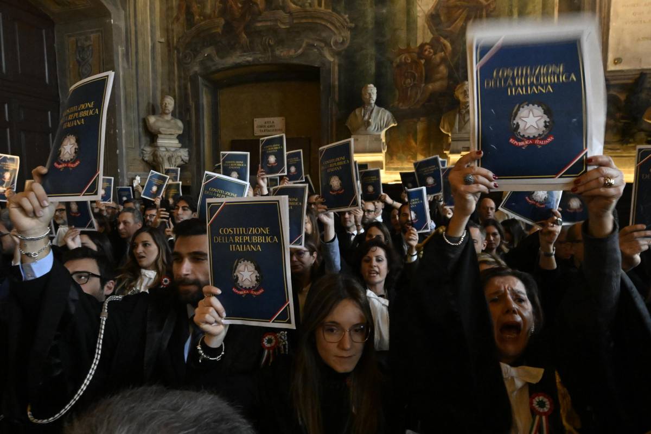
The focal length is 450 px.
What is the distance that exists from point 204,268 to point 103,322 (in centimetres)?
44

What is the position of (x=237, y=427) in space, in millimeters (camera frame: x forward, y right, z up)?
(802, -158, -378)

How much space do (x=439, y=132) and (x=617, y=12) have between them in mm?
3712

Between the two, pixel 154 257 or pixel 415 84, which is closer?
pixel 154 257

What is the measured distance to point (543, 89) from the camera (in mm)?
1287

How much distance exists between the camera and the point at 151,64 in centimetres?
1068

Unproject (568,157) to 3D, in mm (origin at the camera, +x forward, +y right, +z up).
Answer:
(1272, 691, 168)

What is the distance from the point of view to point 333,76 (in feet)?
32.4

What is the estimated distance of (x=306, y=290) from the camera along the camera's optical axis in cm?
286

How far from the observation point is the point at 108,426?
733 millimetres

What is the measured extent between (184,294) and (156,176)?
205 inches

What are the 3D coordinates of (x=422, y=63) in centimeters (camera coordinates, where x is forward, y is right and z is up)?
(934, 202, 321)

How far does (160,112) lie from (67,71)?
2.08 meters

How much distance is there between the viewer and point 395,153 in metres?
9.60

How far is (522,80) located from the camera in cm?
130

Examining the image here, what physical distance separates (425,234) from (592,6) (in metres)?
6.84

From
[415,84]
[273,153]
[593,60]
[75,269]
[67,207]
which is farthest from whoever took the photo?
[415,84]

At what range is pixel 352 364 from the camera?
1640 millimetres

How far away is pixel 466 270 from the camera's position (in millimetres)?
1336

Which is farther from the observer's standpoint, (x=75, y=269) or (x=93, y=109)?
(x=75, y=269)

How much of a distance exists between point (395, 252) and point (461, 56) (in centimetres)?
718

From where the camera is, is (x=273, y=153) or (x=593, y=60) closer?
(x=593, y=60)

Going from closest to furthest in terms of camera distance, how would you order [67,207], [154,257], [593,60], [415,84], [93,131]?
[593,60], [93,131], [154,257], [67,207], [415,84]
